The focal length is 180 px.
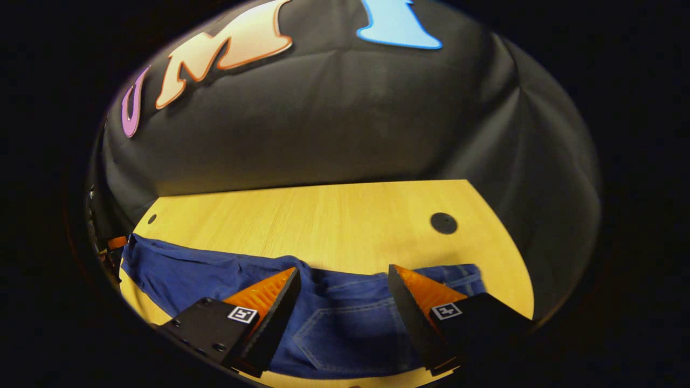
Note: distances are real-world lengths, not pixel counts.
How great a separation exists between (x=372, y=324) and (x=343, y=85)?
15.48 inches

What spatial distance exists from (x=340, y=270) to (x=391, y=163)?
0.274 metres

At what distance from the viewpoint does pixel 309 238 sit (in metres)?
0.269

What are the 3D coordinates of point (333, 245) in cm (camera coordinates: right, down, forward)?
(-1.9, 8.2, 25.5)

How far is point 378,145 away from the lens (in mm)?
336

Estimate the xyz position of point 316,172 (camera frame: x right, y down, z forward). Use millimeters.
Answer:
(-64, -64, 373)

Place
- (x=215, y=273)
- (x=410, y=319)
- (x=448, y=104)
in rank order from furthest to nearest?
(x=448, y=104), (x=215, y=273), (x=410, y=319)

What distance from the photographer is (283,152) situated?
0.332 meters

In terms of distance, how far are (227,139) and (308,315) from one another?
0.394 metres

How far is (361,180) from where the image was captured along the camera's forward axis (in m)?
0.396

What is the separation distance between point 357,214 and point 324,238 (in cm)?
7.9

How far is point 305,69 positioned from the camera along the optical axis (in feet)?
0.696

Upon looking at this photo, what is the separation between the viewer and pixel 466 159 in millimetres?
364

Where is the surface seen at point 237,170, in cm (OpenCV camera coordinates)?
(-25.7, -7.5, 35.1)

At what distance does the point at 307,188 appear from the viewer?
384mm

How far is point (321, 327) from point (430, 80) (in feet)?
1.544

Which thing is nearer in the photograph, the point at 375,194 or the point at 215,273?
the point at 215,273

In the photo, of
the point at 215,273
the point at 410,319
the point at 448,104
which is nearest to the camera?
the point at 410,319

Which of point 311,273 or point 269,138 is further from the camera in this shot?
point 269,138

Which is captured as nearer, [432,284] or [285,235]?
[432,284]

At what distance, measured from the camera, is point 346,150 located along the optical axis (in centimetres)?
34.1

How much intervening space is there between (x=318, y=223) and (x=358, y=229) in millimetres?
70

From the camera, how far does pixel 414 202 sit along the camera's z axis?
1.058 feet
